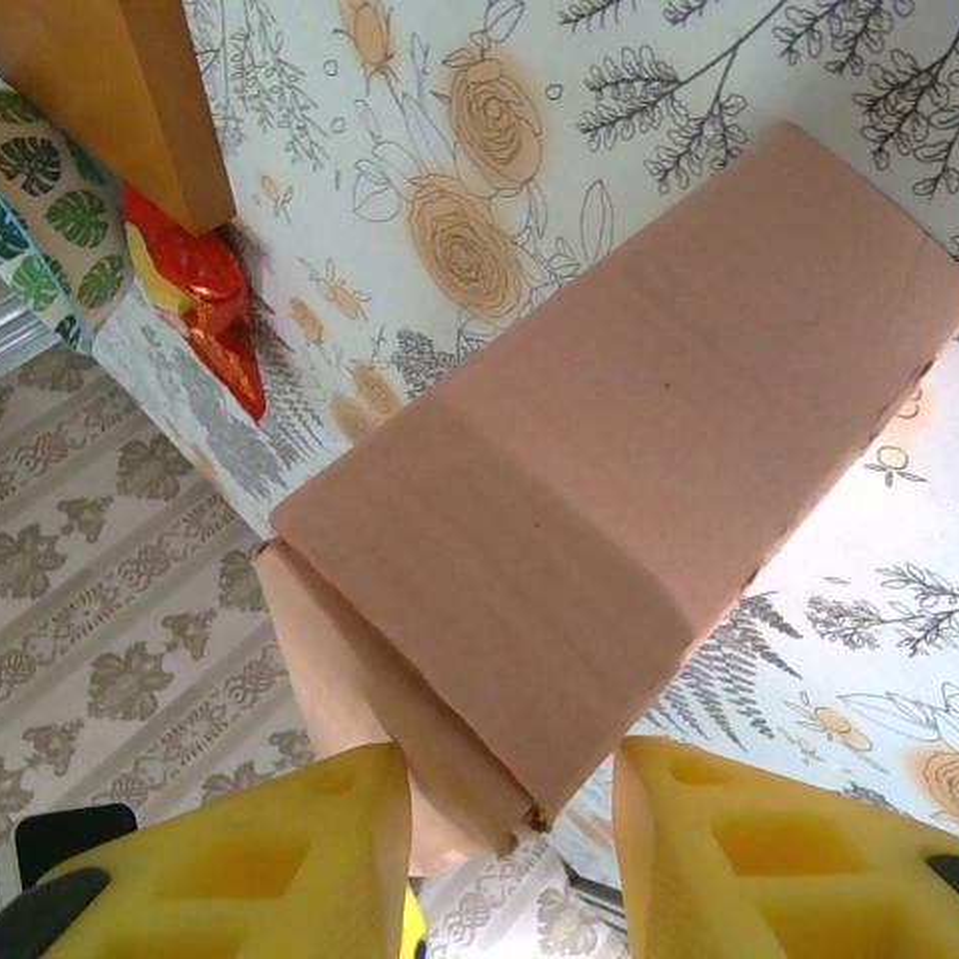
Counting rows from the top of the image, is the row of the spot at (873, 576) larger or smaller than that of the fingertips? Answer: smaller
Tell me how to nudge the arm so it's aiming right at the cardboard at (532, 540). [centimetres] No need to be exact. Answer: right by 0 cm, then up by 3 cm
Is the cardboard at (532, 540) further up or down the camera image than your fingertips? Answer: up
